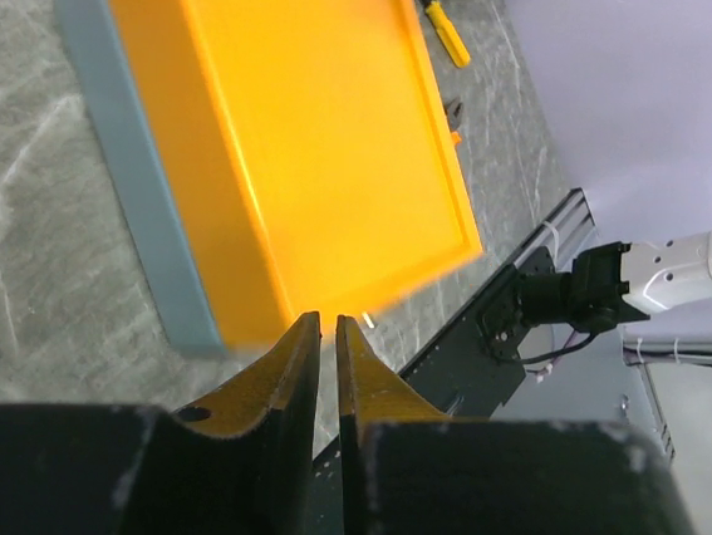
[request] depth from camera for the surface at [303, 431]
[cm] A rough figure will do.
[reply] 11 cm.
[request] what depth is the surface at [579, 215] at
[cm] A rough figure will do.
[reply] 80 cm.
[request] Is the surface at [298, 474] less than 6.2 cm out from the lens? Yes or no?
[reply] No.
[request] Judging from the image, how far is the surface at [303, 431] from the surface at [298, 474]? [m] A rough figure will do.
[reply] 0.01 m.
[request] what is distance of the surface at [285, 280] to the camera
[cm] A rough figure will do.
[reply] 23 cm.
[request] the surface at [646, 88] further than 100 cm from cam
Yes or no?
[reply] No.
